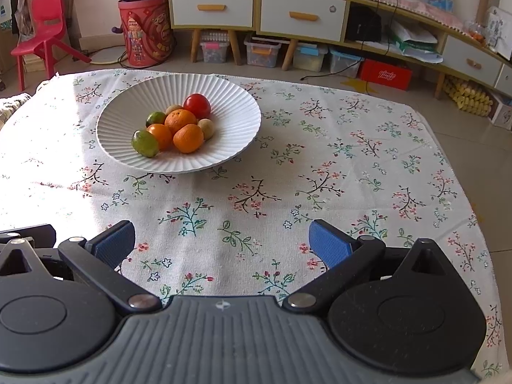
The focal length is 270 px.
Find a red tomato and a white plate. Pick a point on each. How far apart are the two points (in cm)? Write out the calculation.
Red tomato: pixel (196, 103), depth ≈ 35.7 cm
White plate: pixel (237, 116), depth ≈ 35.7 cm
Gap across the image ≈ 5.7 cm
Depth gap = 35.7 - 35.7 = 0.0 cm
Straight-line distance = sqrt(gap across the image^2 + depth gap^2) = sqrt(5.7^2 + 0.0^2) = 5.7 cm
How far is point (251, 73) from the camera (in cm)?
119.9
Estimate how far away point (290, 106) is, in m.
0.427
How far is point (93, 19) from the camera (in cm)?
141.9
